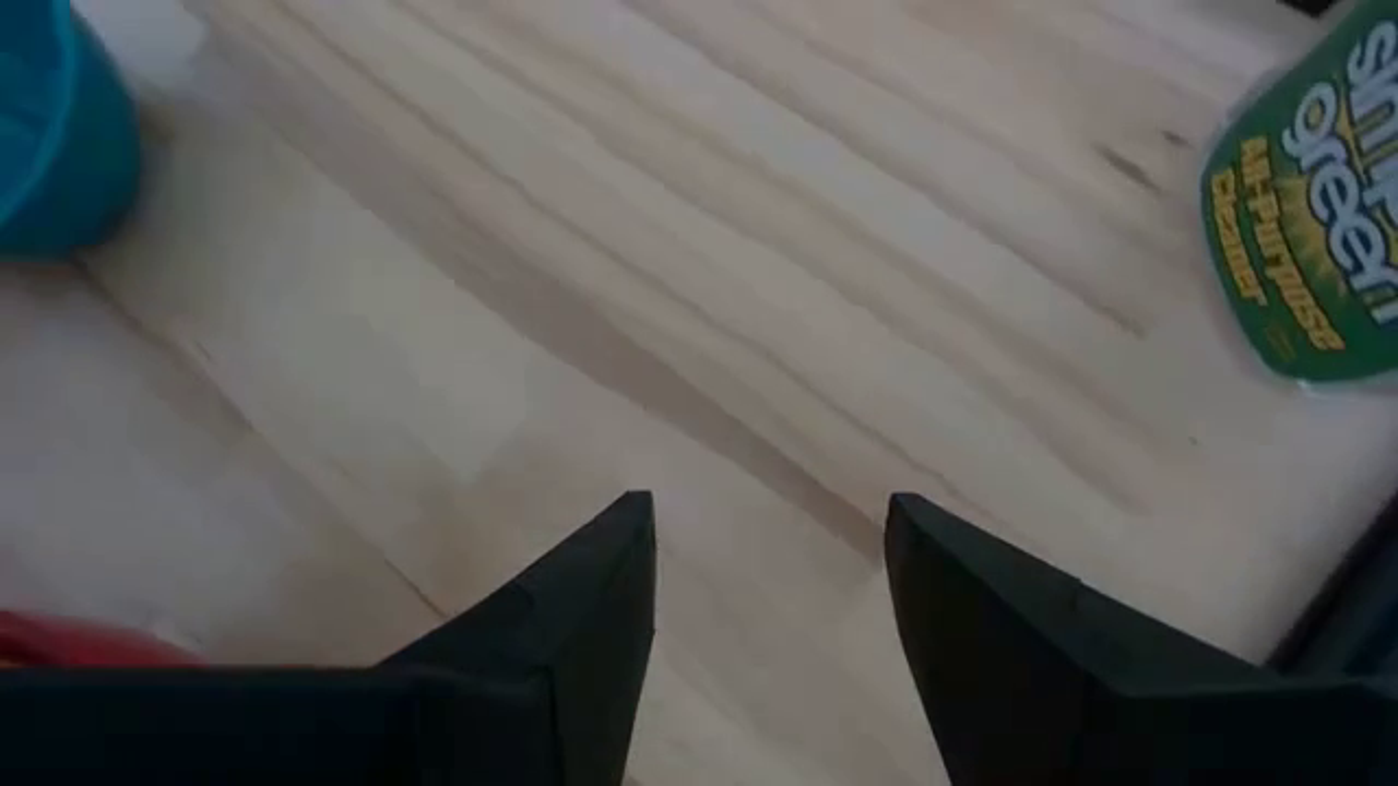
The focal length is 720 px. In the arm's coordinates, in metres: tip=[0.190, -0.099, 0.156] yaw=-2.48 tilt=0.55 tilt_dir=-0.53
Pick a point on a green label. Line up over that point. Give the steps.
Green label: at (1298, 184)
Spot straight below the gripper: (829, 509)
Error right in the picture: about 0.137 m
Error up in the picture: about 0.093 m
Picture right, in the arm's axes = (cos(yaw), sin(yaw)) = (cos(-2.48), sin(-2.48)) = (-0.789, -0.614)
Picture up, in the arm's axes = (-sin(yaw), cos(yaw)) = (0.614, -0.789)
Move = error right * picture right + error up * picture up = 0.137 * (-0.789, -0.614) + 0.093 * (0.614, -0.789) = (-0.051, -0.157) m
New position = tip + move = (0.190, -0.099) + (-0.051, -0.157) = (0.139, -0.256) m
Distance to move = sqrt((-0.051)^2 + (-0.157)^2) = 0.165 m
Lined up before moving (within 0.02 m)? 0.165 >= 0.02, so no
